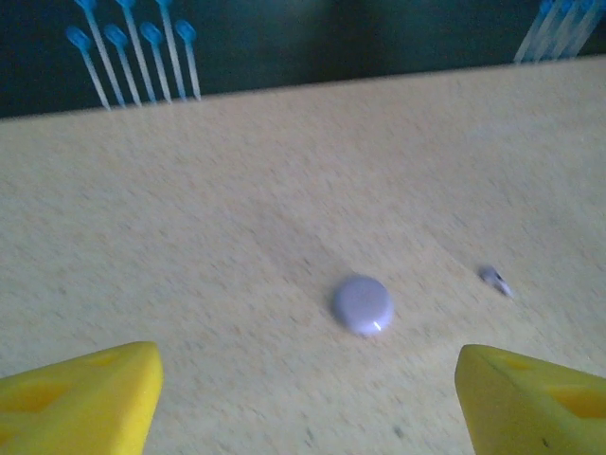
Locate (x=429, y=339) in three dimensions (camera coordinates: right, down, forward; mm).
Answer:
(106, 94, 308)

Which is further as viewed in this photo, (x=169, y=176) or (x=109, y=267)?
(x=169, y=176)

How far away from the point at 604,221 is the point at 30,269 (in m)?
0.577

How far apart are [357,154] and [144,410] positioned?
1.268ft

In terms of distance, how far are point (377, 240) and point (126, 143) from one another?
30.1cm

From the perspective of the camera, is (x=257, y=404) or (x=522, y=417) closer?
(x=522, y=417)

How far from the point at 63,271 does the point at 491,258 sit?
0.398m

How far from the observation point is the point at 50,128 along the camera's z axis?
0.427 meters

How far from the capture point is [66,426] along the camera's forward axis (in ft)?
0.198

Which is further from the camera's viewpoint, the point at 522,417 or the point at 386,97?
the point at 386,97

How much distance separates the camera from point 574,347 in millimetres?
312

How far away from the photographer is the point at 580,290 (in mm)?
346

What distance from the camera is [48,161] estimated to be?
396 mm

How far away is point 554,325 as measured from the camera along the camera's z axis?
0.323 metres

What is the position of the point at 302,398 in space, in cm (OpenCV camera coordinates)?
(0.0, 12.8, 27.4)

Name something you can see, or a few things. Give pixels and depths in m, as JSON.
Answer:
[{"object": "case", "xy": [363, 303], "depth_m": 0.302}]

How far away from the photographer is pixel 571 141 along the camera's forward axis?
479 mm

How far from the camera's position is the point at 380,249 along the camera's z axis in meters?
0.358
